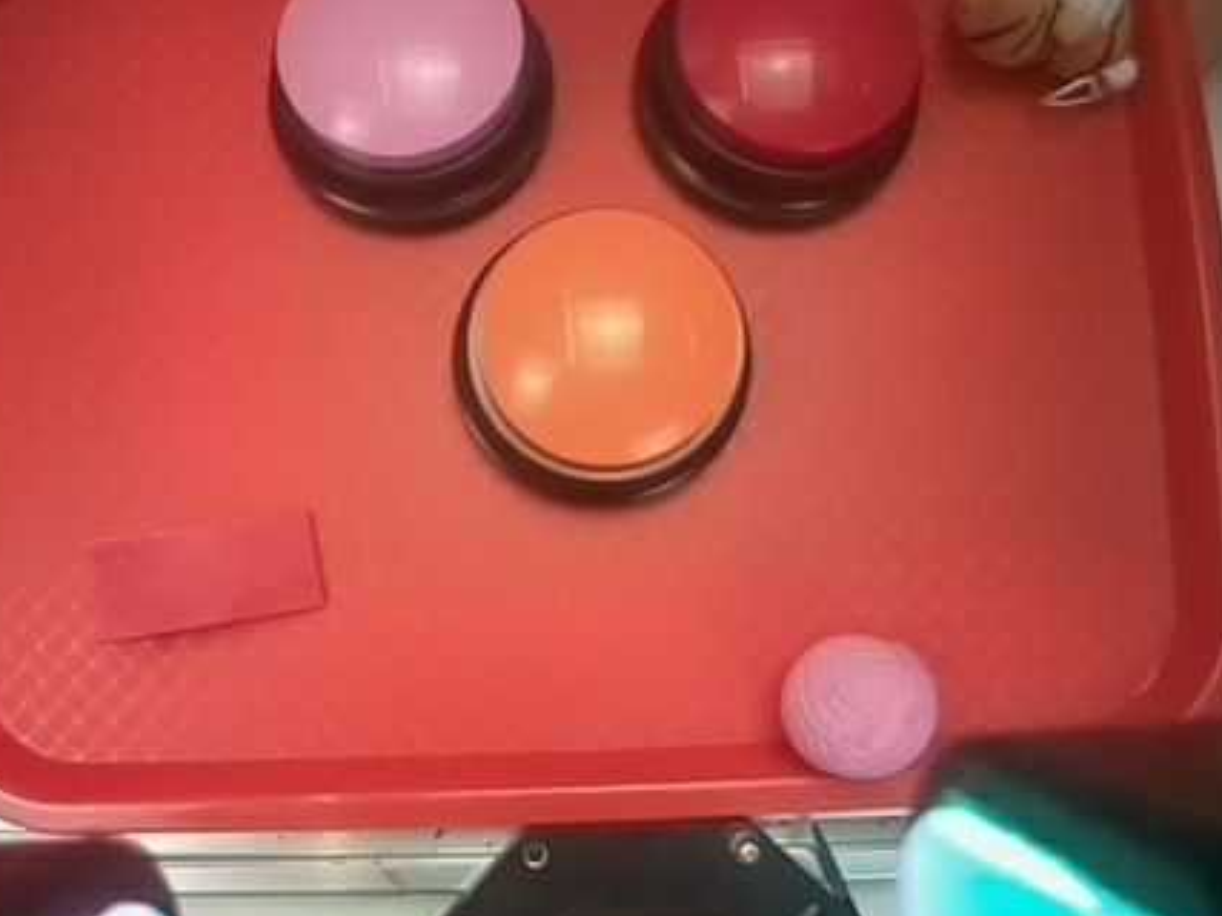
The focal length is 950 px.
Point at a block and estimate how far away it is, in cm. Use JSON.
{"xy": [204, 573], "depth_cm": 29.2}
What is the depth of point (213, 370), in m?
0.297
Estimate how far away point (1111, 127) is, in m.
0.303
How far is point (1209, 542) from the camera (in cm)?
28.6
